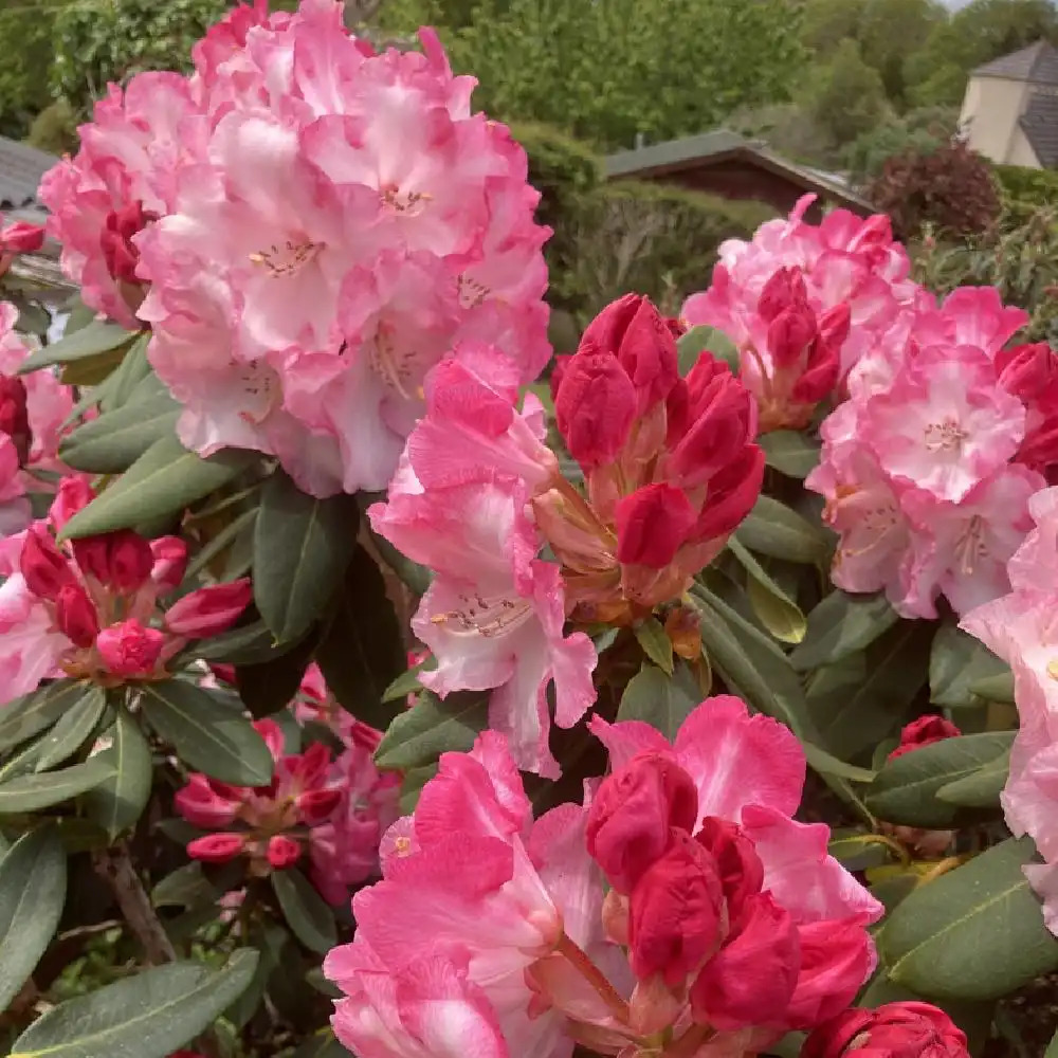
Measured side to side, is the flower cluster at (301,803) larger than 7.9 centimeters? Answer: Yes.
how far the green leaf at (156,488) from the red flower bud at (675,913)
Measure in centimeters. Round it. Number only. Answer: 30
how long the red flower bud at (675,913) in real life
Measure in centimeters. Round it. Number only. Answer: 4
Is the red flower bud at (675,913) small enough across to fit a 4 centimeters opening? Answer: Yes.
